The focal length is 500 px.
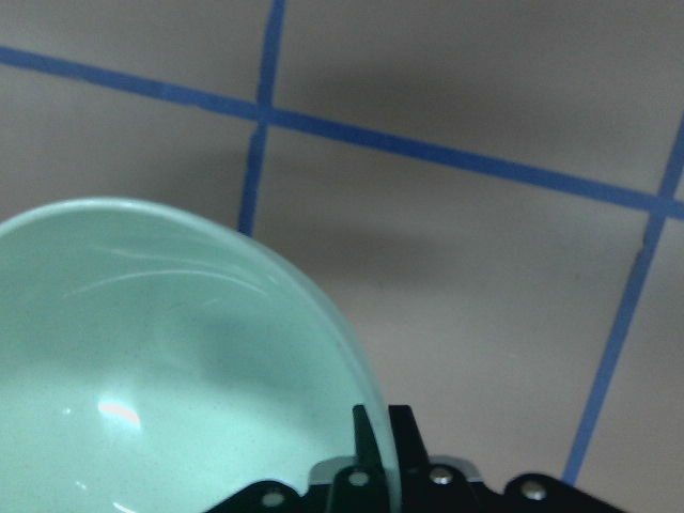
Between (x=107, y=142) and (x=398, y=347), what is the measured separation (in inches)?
8.67

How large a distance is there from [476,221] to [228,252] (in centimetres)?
16.8

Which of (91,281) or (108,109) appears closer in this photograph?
(91,281)

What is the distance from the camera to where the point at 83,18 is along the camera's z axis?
0.940 feet

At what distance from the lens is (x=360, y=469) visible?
4.45 inches

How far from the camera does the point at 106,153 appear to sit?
1.001 ft

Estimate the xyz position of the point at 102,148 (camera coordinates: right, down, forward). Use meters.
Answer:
(-0.151, -0.065, 0.304)

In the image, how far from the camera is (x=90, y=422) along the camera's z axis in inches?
7.23

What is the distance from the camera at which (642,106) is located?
27.6 centimetres

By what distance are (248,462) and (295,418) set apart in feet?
0.078

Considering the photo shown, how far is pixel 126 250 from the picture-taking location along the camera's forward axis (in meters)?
0.175

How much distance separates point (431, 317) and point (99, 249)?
0.201m

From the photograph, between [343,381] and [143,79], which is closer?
[343,381]

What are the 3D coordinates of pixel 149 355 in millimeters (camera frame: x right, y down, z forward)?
(-75, 38, 186)

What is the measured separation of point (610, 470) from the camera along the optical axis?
1.049 ft

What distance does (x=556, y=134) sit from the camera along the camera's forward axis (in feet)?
0.929

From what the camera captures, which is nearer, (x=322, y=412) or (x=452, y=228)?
(x=322, y=412)

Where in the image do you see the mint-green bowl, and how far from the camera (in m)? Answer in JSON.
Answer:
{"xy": [161, 364], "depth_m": 0.187}
